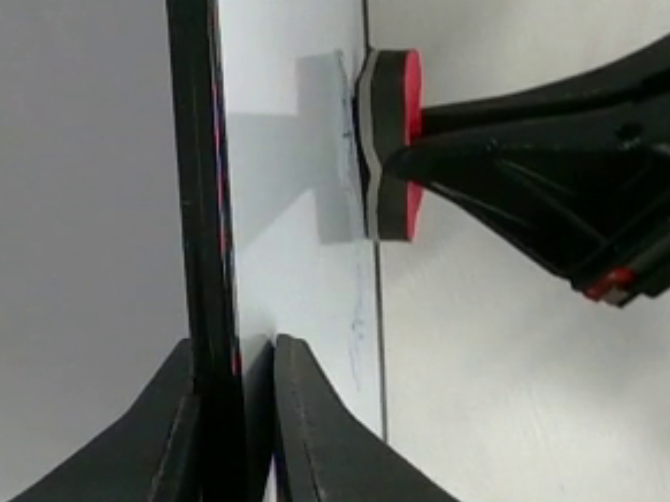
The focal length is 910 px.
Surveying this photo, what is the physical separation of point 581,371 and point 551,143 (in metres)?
0.206

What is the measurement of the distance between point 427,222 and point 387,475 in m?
0.340

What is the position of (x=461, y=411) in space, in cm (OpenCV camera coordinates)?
(6.1, 7.8, 44.8)

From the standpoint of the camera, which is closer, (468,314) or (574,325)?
(468,314)

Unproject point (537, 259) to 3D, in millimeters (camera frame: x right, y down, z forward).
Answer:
(76, 3, 350)

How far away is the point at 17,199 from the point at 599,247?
0.214 meters

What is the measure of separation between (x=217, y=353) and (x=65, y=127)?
0.238m

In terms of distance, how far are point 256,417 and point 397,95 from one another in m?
0.214

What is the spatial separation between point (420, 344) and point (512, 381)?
2.50 inches

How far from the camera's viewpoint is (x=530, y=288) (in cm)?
46.5

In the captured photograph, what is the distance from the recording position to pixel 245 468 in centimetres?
11.6

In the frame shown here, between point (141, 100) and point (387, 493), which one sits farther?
point (141, 100)

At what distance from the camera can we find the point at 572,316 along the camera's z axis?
48.2 cm

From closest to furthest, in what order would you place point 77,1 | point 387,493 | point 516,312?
1. point 387,493
2. point 77,1
3. point 516,312

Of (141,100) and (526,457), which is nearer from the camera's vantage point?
(141,100)

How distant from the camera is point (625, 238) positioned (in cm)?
33.2

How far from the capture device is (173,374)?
12.2cm

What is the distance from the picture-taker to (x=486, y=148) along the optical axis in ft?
1.074

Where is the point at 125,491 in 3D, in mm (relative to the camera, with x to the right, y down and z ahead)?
(-20, 22, 83)

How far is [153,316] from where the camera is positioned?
35.6 cm

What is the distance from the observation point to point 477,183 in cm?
33.8

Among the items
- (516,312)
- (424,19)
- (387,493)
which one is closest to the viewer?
(387,493)

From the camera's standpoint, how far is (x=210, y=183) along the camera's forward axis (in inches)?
4.55
